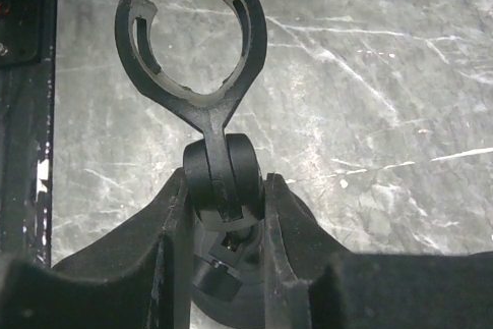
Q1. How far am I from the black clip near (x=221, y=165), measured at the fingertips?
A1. 3.0 cm

